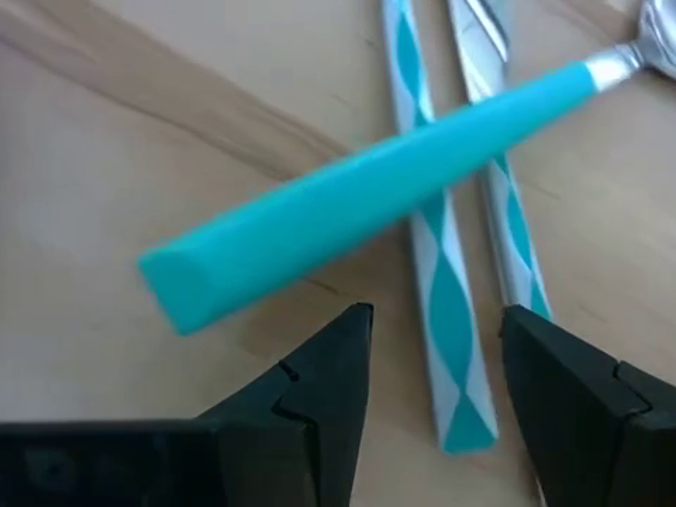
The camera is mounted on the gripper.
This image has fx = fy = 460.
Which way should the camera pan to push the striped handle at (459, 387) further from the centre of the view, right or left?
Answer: Left
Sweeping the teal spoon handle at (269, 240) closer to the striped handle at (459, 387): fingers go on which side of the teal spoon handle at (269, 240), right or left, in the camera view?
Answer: Left
